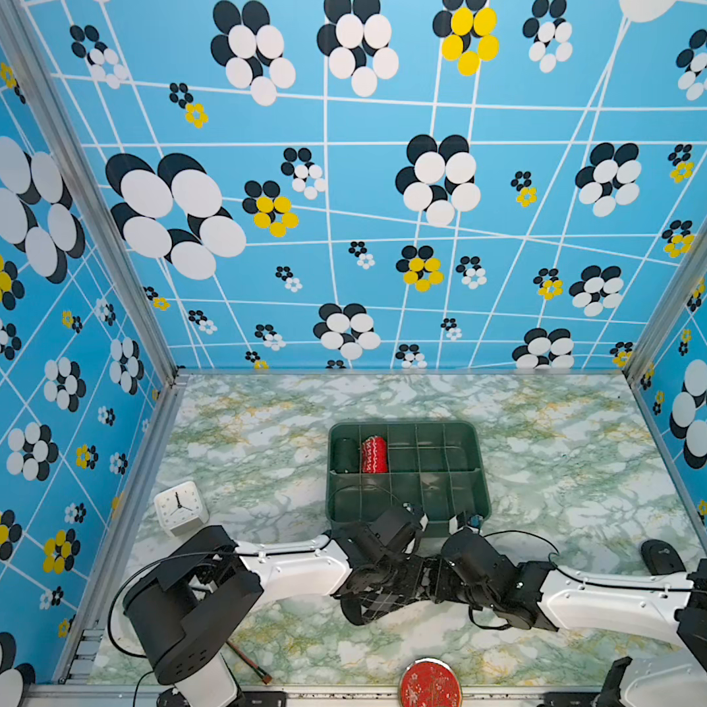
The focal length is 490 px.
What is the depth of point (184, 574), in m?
0.47
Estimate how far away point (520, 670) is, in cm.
79.8
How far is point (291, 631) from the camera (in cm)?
83.7
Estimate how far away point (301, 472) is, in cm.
104.4
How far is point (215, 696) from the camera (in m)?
0.61
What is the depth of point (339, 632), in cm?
83.7
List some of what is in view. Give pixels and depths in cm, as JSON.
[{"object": "red round tin lid", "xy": [431, 692], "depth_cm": 74.7}, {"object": "dark green roll in tray", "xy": [346, 447], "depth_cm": 102.2}, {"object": "white square clock", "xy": [181, 509], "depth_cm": 95.3}, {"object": "red soda can", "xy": [374, 452], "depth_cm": 100.0}, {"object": "red black power cable", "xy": [267, 678], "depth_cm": 78.9}]
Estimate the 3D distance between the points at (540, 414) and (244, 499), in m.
0.69
